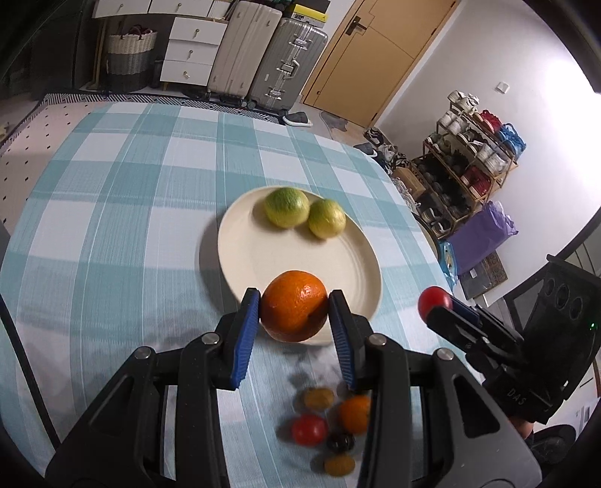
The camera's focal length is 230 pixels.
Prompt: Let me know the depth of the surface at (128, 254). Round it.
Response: 0.20 metres.

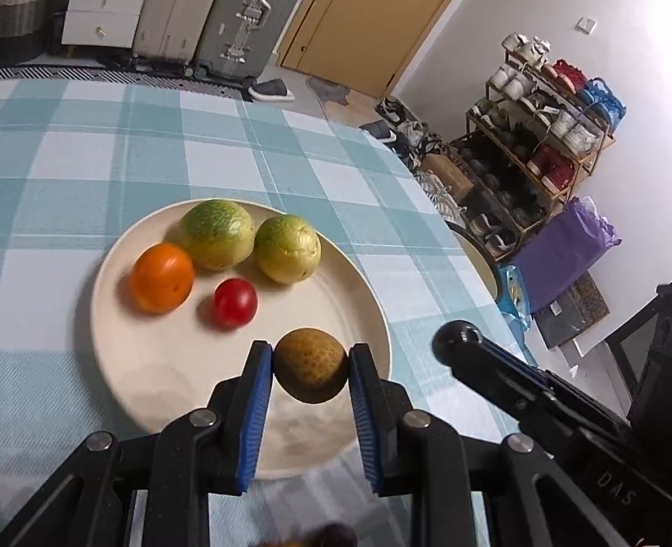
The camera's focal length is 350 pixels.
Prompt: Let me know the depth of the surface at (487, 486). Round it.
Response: 0.07 metres.

